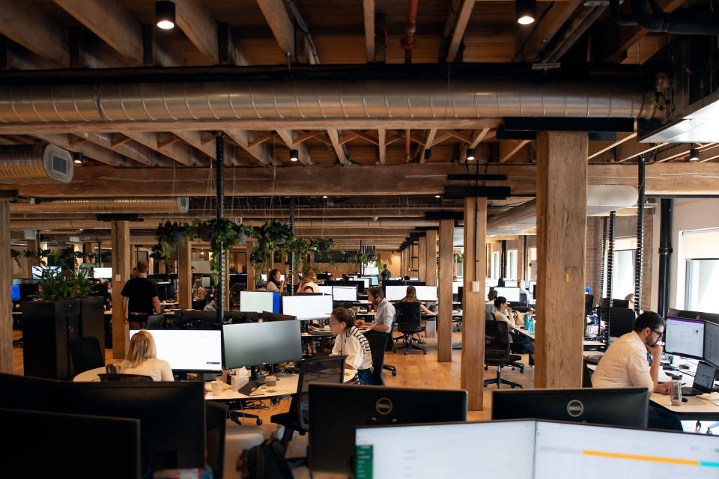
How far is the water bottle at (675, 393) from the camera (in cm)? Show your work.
Edges: (675, 379), (675, 406)
Real size ≈ 22.0 cm
Apparent size = 406 − 379 = 27 px
Focal length ≈ 450 px
Depth = focal length × real size ÷ apparent size = 450 × 22.0 ÷ 27 = 366.7 cm
